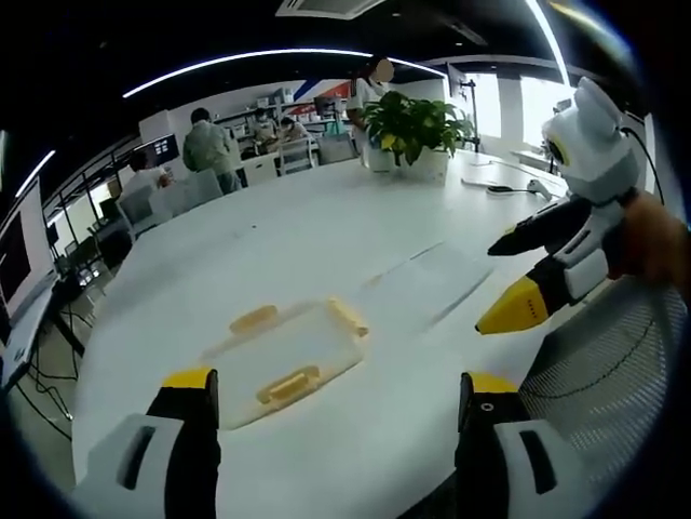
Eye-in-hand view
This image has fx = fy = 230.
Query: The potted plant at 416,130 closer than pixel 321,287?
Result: No
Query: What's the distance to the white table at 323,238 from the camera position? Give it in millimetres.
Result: Roughly 443mm
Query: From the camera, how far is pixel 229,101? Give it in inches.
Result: Roughly 145.8in
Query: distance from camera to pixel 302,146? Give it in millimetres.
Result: Roughly 3086mm
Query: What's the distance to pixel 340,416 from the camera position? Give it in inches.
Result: Roughly 6.6in
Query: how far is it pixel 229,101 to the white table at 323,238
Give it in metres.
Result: Roughly 5.565m
